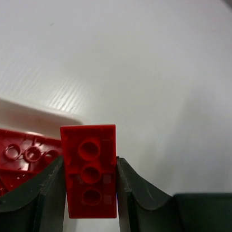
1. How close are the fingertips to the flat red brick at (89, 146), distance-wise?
2.3 cm
